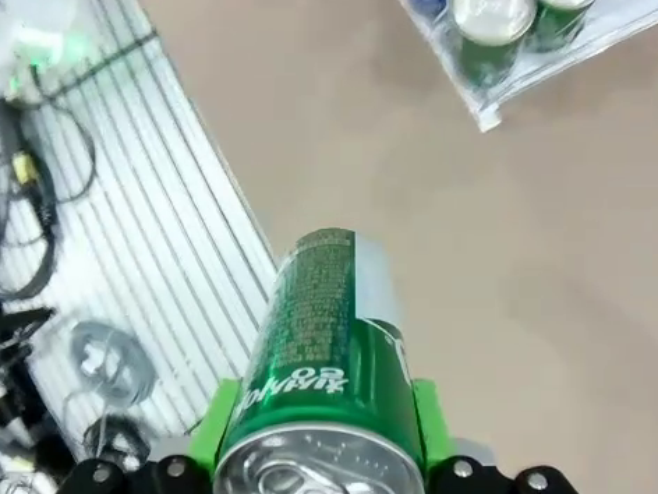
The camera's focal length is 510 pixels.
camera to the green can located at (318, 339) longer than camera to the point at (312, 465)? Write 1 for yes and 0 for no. 1
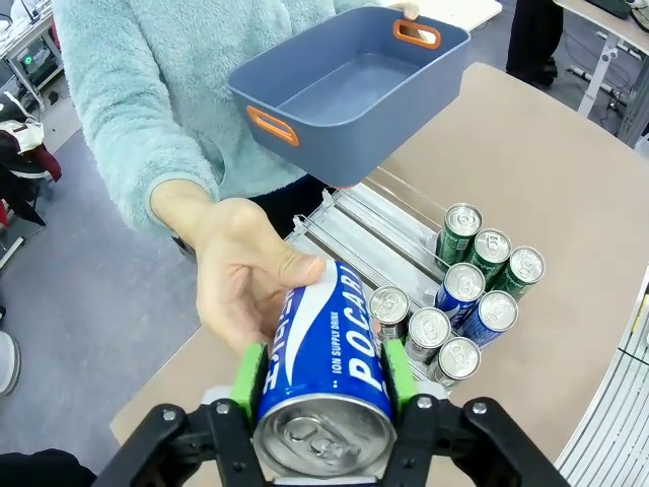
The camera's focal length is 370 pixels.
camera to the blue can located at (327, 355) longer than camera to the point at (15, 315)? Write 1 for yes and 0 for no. 0
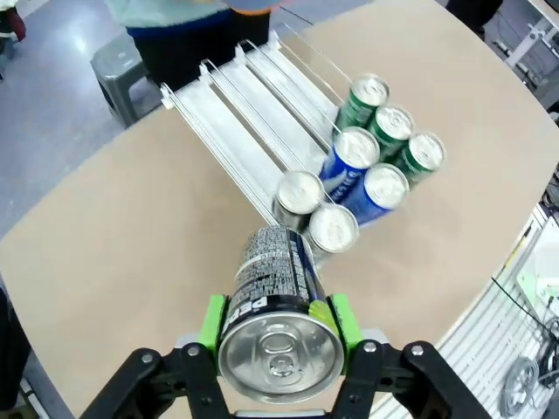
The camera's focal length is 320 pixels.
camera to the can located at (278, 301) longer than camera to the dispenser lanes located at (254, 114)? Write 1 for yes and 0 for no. 0
